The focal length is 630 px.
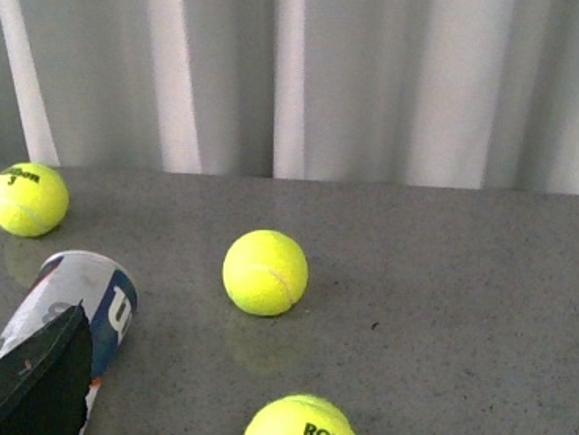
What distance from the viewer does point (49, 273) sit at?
442 mm

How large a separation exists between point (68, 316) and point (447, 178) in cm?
64.4

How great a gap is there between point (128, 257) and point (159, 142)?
190mm

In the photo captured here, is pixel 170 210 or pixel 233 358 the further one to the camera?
pixel 170 210

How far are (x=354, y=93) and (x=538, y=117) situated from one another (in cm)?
21.2

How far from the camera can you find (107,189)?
0.672m

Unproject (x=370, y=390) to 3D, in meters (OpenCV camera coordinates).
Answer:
(0.057, 0.122, 0.450)

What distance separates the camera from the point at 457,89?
635mm

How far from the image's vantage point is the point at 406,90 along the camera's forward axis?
67.0cm

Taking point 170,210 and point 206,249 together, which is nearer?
point 206,249

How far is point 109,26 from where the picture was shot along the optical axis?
0.656m

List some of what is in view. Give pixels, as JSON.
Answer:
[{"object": "can", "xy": [85, 301]}]

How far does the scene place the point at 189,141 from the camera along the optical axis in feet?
2.251

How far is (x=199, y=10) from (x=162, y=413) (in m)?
0.376

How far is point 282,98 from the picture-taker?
65.7 centimetres

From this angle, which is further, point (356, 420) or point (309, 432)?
point (356, 420)

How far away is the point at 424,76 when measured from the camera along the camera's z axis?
64.7 cm

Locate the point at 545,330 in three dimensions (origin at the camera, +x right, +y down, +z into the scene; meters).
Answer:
(0.205, 0.090, 0.505)
